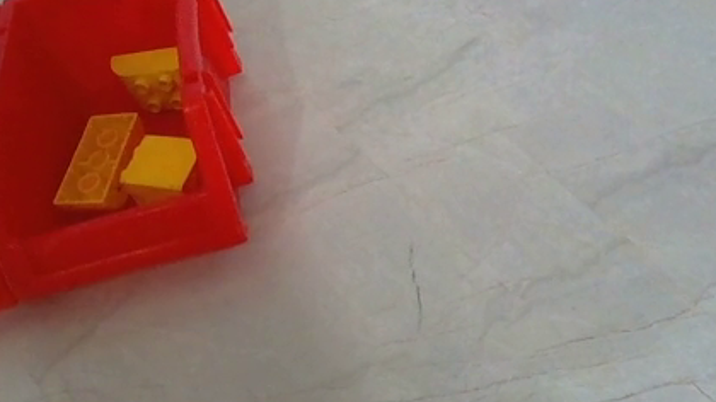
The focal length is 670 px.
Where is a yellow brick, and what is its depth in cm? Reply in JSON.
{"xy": [150, 74], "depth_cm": 38.8}
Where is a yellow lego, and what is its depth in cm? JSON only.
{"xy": [157, 172], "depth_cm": 33.9}
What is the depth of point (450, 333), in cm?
28.6
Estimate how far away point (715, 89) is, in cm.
31.5
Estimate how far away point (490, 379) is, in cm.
27.1
